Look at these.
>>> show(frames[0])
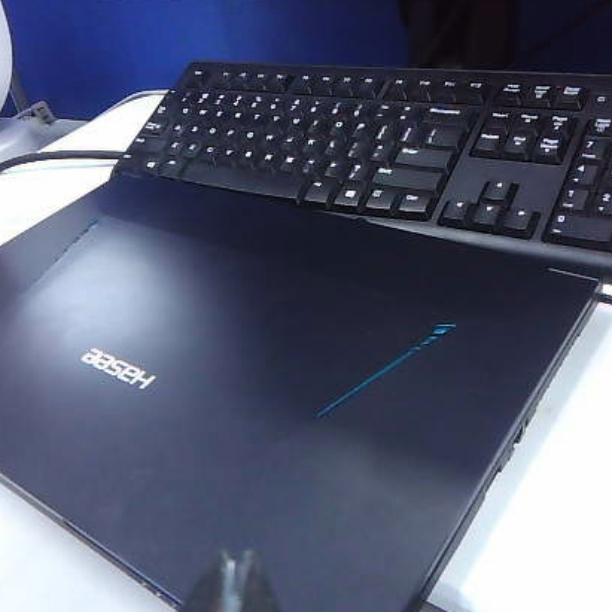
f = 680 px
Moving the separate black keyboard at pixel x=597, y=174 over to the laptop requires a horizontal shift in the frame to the left.
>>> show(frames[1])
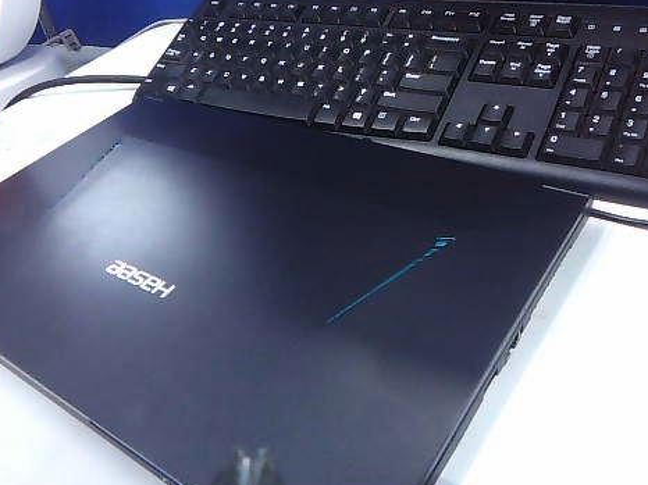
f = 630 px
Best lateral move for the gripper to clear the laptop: right.
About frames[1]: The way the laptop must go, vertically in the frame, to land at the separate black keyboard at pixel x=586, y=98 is up.
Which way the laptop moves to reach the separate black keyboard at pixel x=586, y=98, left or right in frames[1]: right.
